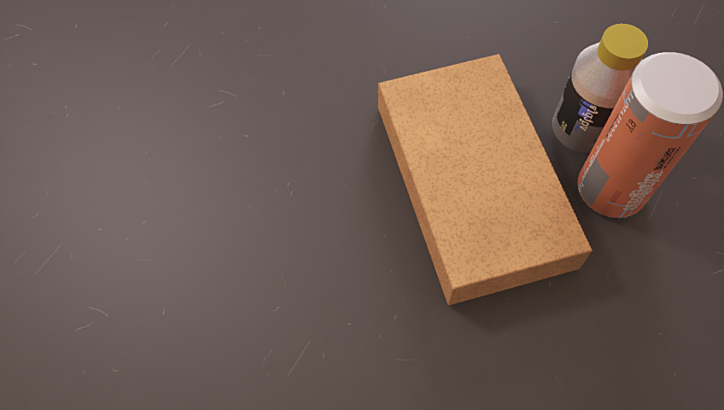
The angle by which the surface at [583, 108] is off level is 90°.
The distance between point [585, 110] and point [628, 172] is 2.6 inches.
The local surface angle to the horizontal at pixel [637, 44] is 0°.
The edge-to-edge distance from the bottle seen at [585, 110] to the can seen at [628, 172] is 0.3 inches.
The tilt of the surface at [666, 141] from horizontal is 90°.
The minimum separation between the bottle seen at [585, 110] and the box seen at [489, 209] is 1.1 inches.
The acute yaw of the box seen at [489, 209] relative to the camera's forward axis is 13°.
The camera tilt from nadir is 27°.
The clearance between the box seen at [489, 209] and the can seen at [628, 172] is 0.9 inches.
